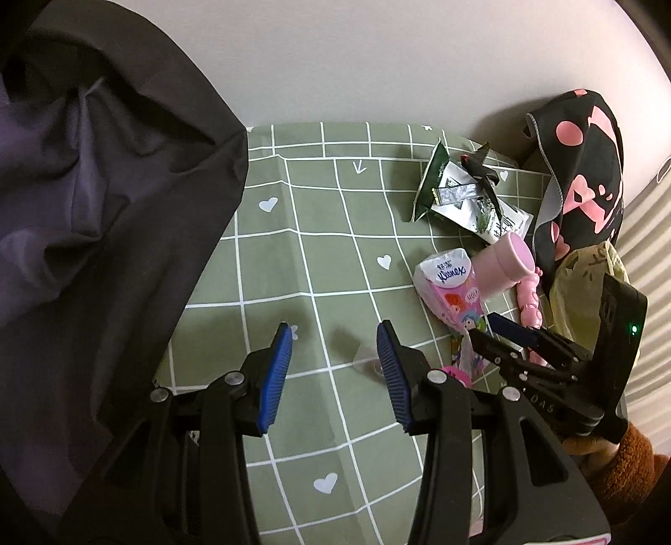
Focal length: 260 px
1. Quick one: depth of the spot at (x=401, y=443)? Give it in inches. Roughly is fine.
Around 6 in
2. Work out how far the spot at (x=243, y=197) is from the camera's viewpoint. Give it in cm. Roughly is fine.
Around 19 cm
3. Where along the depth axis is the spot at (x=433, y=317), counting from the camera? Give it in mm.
Around 205 mm
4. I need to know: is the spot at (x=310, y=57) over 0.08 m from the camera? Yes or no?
Yes
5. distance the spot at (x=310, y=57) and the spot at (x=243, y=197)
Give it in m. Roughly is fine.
Around 0.14 m
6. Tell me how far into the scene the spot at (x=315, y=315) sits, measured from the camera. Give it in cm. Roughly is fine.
Around 17 cm
